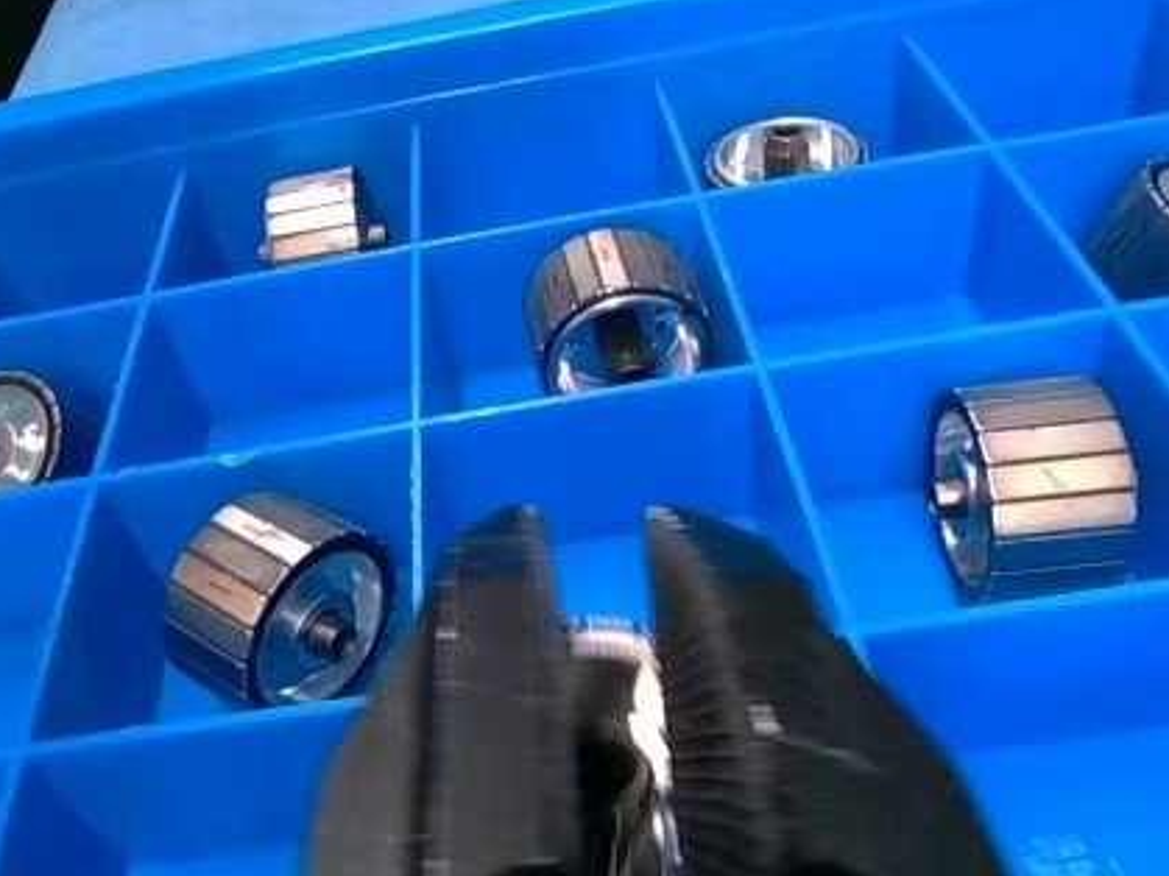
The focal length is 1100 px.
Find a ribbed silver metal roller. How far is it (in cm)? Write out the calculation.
Location: (274, 587)
Opposite edges: (234, 692), (324, 512)
Apparent size = √((324 - 234)² + (692 - 512)²) = 201 px
Real size ≈ 2.8 cm
Distance = focal length · real size / apparent size = 1100 · 2.8 / 201 = 15.3 cm
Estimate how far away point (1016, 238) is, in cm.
19.0
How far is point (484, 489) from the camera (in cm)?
17.7
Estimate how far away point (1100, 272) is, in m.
0.196
